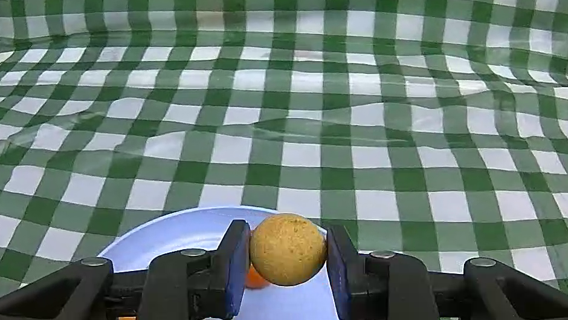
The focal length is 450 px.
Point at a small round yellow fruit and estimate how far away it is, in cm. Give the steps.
Pixel: (287, 248)
Opposite edges: (288, 213), (288, 286)
Apparent size = 286 - 213 = 73 px
True size ≈ 2.3 cm
Distance = focal length × true size / apparent size = 450 × 2.3 / 73 = 14.2 cm
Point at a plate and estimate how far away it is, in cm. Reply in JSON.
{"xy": [173, 236], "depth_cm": 30.4}
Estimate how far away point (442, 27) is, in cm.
53.4
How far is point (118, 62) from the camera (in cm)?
51.9
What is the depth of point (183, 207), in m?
0.34
